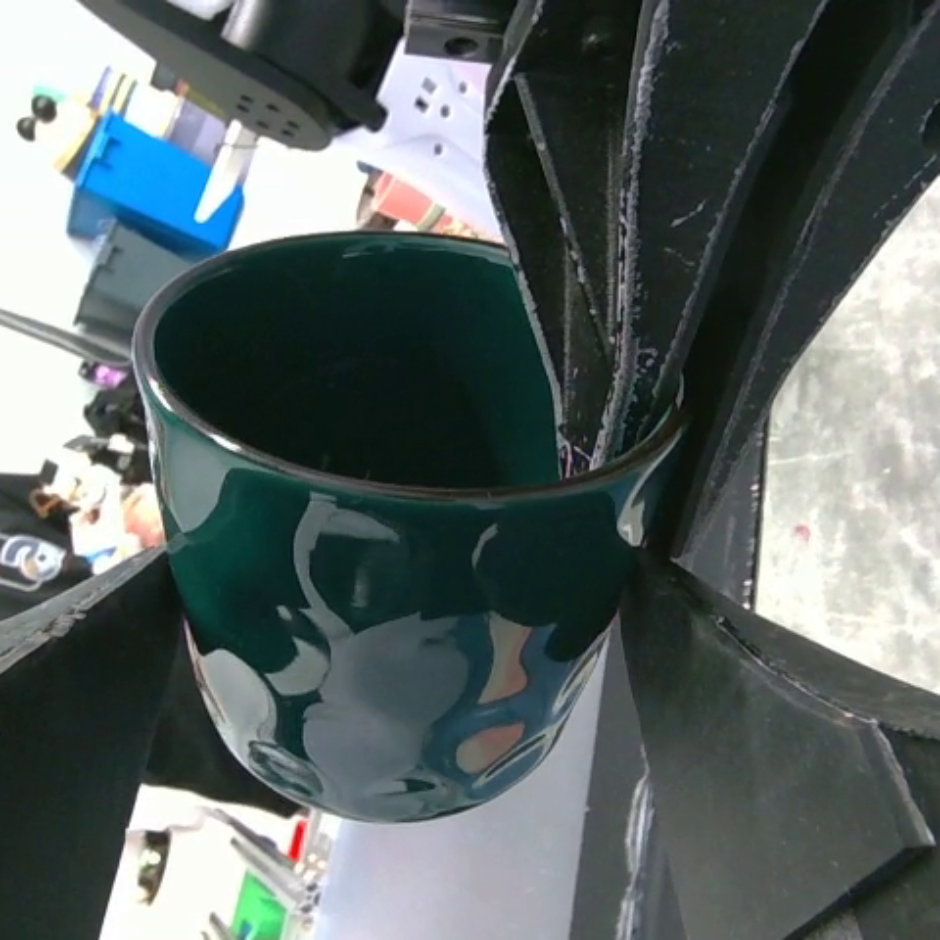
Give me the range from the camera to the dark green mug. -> 0.10 metres
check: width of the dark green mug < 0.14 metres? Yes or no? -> Yes
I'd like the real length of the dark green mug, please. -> 0.11 metres
